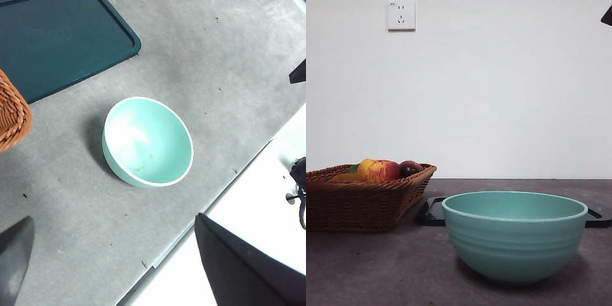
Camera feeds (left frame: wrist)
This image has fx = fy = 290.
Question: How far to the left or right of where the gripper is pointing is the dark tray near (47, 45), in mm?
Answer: Approximately 98mm to the left.

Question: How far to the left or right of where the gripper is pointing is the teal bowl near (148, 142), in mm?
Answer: Approximately 46mm to the right.

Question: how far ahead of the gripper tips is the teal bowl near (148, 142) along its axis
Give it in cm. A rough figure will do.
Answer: I'd say 29cm.

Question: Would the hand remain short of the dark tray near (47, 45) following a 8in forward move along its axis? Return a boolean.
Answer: True

